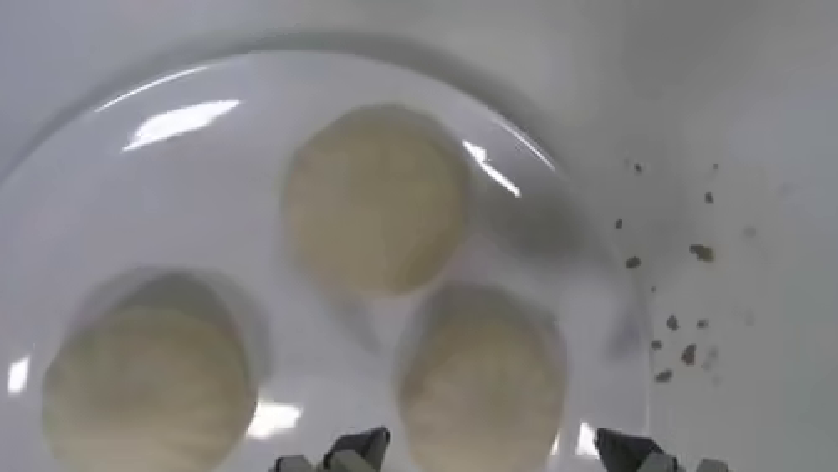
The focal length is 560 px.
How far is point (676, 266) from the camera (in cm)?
30.9
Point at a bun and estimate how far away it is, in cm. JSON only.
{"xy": [482, 384], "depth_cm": 27.9}
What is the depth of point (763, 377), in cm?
32.4
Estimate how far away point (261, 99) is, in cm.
24.5
